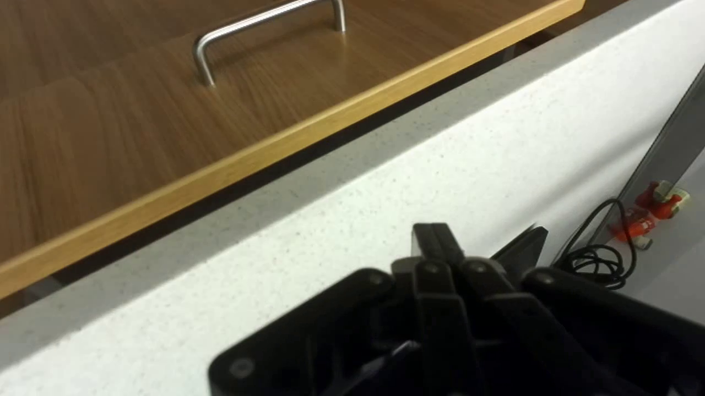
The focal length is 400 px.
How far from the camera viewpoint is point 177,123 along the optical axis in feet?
0.84

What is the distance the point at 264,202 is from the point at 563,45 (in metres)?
0.25

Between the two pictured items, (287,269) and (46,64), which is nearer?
(287,269)

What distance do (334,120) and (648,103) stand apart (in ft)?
1.29

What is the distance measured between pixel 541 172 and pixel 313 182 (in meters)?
0.26

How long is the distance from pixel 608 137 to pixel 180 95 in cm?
43.0

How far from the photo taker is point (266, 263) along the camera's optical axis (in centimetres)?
24.2

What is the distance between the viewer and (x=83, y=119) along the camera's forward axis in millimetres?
270

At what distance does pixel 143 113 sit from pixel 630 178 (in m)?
0.68

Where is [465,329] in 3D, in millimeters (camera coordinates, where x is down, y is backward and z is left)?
(30, -92, -25)

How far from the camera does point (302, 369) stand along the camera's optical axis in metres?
0.09

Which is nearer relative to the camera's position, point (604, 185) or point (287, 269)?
point (287, 269)

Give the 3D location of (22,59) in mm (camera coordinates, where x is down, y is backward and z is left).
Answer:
(-147, -426, 349)

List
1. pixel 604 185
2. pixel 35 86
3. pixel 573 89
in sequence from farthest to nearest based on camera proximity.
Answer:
pixel 604 185, pixel 35 86, pixel 573 89

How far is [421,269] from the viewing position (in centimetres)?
12.7

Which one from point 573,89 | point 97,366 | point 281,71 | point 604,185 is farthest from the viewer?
point 604,185

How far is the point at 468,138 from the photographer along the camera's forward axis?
28.0 centimetres

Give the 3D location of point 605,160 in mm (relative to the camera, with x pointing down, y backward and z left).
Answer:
(-46, -490, -305)

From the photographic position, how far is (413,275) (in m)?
0.12

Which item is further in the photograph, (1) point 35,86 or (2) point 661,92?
(2) point 661,92

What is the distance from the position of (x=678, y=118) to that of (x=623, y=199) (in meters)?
0.16

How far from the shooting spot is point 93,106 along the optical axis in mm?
278

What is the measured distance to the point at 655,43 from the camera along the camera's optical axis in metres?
0.35
